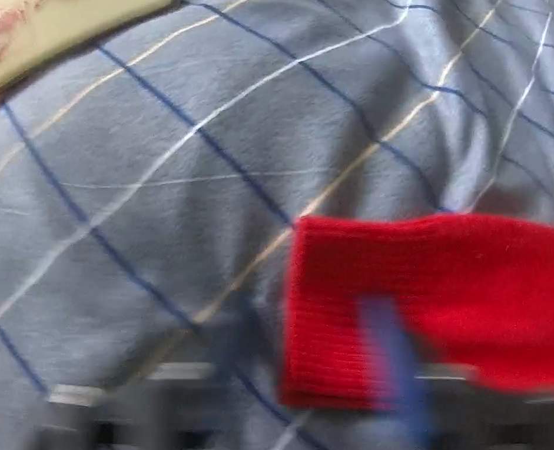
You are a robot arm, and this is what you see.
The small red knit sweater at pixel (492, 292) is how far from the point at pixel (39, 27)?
around 236 millimeters
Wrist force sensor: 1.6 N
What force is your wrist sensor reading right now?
My wrist force sensor reads 1.6 N.
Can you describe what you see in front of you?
I see a grey-blue fabric with crossing dark blue, white and tan lines, and a bright red knitted item with a ribbed edge lying on it at the right. A cream-coloured object with some reddish marks pokes in at the top left corner. Blurry dark and blue parts, probably my gripper, show along the bottom.
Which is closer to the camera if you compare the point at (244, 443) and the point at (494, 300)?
the point at (244, 443)
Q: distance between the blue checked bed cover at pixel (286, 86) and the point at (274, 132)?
around 23 millimeters
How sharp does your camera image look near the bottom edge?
Quite blurry
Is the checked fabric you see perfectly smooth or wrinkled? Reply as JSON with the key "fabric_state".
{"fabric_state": "wrinkled"}
